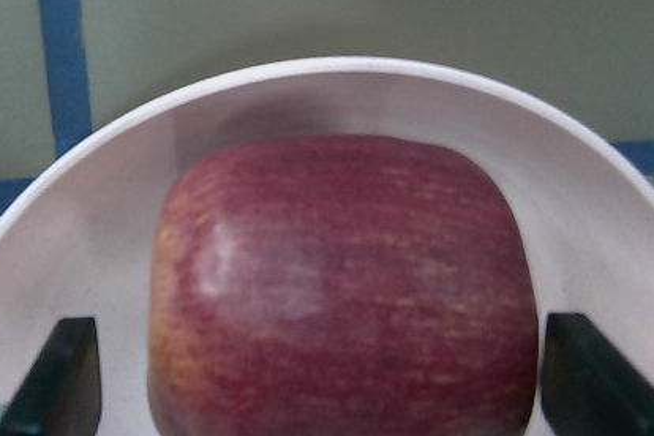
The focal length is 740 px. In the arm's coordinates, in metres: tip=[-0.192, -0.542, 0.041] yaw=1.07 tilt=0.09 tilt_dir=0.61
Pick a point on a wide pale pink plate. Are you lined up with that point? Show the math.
Wide pale pink plate: pixel (68, 253)
Where the gripper would land: (318, 336)
Offset right in the picture ≈ -0.057 m
Offset up in the picture ≈ 0.011 m
Picture right, in the arm's axes = (cos(yaw), sin(yaw)) = (cos(1.07), sin(1.07)) = (0.480, 0.877)
Picture up, in the arm's axes = (-sin(yaw), cos(yaw)) = (-0.877, 0.480)
Move = offset right * picture right + offset up * picture up = -0.057 * (0.480, 0.877) + 0.011 * (-0.877, 0.480) = (-0.037, -0.045) m
Goal = tip + move = (-0.192, -0.542) + (-0.037, -0.045) = (-0.229, -0.587) m
Length of the move = sqrt((-0.037)^2 + (-0.045)^2) = 0.058 m
Lined up (within 0.02 m)? 0.058 >= 0.02, so no
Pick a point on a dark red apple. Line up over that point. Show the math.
Dark red apple: pixel (342, 368)
Where the gripper would land: (318, 336)
Offset right in the picture ≈ -0.001 m
Offset up in the picture ≈ 0.015 m (measured parallel to the ground, though from here the point appears below the landing spot)
Picture right, in the arm's axes = (cos(yaw), sin(yaw)) = (cos(1.07), sin(1.07)) = (0.480, 0.877)
Picture up, in the arm's axes = (-sin(yaw), cos(yaw)) = (-0.877, 0.480)
Move = offset right * picture right + offset up * picture up = -0.001 * (0.480, 0.877) + 0.015 * (-0.877, 0.480) = (-0.014, 0.006) m
Goal = tip + move = (-0.192, -0.542) + (-0.014, 0.006) = (-0.206, -0.536) m
Length of the move = sqrt((-0.014)^2 + 0.006^2) = 0.015 m
Lined up before moving (within 0.02 m)? 0.015 < 0.02, so yes
